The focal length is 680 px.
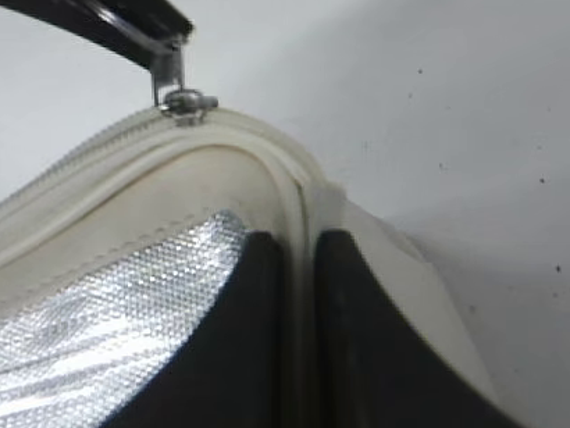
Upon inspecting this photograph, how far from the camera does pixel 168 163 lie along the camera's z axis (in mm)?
126

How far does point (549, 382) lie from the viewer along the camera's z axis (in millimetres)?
227

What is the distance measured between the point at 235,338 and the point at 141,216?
0.044 metres

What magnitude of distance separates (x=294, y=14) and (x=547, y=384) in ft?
0.573

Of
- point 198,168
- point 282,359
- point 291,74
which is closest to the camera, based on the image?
point 282,359

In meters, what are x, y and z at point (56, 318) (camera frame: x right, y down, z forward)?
(-0.041, 0.019, 0.127)

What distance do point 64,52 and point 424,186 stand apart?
7.61 inches

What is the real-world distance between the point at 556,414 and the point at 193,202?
6.35 inches

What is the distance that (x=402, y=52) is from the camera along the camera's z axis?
0.267 meters

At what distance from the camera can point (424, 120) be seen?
25.8 cm

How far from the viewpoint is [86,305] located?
125 millimetres

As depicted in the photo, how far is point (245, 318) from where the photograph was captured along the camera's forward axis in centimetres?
9.1

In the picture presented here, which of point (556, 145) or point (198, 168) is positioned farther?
point (556, 145)

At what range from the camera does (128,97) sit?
315mm

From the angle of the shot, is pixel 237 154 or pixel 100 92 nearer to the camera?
pixel 237 154

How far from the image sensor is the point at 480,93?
0.252 metres

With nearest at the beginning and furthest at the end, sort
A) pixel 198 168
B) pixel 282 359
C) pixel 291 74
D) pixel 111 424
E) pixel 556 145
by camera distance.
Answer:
1. pixel 111 424
2. pixel 282 359
3. pixel 198 168
4. pixel 556 145
5. pixel 291 74

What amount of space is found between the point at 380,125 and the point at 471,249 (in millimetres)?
59

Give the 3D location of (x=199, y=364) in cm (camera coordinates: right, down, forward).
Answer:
(-1.0, 1.7, 8.2)

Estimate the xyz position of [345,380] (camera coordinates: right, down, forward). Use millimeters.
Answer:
(7, 18, 78)

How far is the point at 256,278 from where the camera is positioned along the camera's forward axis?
0.101 metres

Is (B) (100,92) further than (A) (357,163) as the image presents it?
Yes

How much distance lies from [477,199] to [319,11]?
0.106 meters
